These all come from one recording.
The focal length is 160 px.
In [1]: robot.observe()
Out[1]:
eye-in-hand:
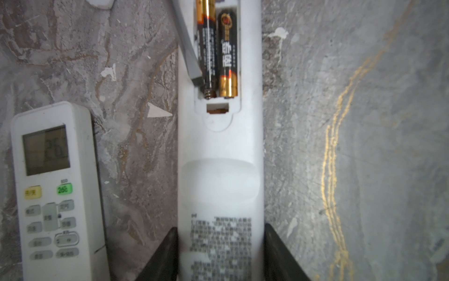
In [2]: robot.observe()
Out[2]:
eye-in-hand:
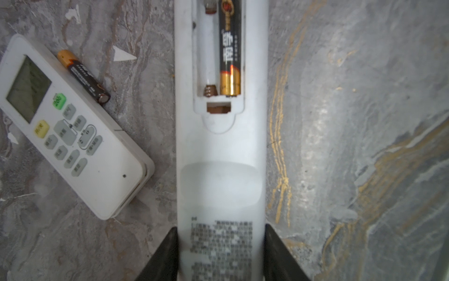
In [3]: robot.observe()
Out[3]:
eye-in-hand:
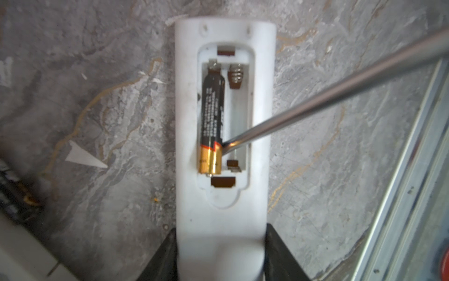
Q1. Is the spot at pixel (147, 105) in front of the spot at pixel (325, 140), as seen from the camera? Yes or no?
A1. Yes.

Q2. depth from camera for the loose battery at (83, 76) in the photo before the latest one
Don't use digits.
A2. Four inches.

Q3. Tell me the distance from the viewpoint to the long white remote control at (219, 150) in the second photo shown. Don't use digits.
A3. Three inches.

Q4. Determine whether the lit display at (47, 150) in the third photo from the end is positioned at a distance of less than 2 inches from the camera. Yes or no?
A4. No.

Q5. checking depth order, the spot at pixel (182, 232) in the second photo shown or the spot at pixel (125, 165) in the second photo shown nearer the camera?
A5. The spot at pixel (182, 232) in the second photo shown.

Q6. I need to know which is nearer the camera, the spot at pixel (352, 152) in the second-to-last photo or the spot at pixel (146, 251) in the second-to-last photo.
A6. The spot at pixel (352, 152) in the second-to-last photo.

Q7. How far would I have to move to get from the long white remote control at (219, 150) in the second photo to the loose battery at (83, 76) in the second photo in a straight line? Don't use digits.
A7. Four inches.

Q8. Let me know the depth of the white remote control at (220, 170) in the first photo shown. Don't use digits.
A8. Three inches.

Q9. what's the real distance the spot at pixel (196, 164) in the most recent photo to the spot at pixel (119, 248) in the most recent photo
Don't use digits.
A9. Three inches.

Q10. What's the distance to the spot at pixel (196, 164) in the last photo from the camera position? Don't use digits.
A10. Three inches.

